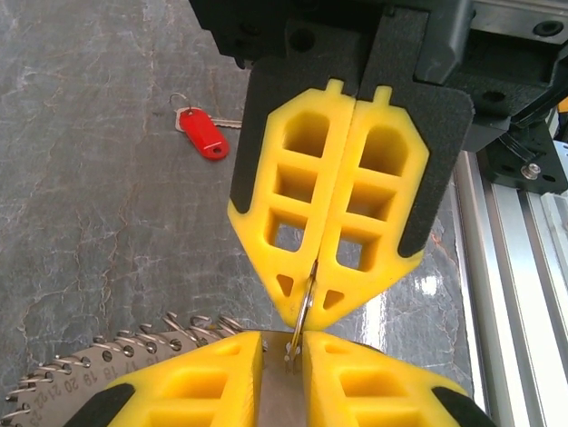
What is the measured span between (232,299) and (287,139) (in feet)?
0.434

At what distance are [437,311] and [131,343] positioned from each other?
179 mm

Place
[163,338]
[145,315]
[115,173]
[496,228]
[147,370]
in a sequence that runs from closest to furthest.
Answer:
[147,370] → [163,338] → [145,315] → [115,173] → [496,228]

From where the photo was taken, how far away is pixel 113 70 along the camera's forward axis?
282 mm

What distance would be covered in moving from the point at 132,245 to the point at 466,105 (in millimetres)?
186

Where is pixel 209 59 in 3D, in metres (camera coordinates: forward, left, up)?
(0.310, 0.065, 0.134)

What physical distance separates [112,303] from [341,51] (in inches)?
6.71

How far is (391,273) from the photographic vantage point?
8.9cm

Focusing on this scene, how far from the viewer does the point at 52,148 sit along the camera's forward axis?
0.232 meters

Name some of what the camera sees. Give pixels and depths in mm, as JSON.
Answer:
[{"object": "red tag", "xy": [202, 133], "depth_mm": 255}, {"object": "grey plate", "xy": [83, 378], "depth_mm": 119}]

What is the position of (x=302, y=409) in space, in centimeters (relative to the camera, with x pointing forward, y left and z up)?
(9.4, -0.5, -5.2)

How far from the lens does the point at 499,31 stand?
0.297 ft

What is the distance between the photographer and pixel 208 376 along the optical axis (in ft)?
0.234

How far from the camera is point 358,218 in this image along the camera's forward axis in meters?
0.087

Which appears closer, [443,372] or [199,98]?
[443,372]

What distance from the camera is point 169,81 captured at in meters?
0.286

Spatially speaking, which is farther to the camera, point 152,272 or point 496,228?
point 496,228

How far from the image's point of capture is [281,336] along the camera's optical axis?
0.324 ft
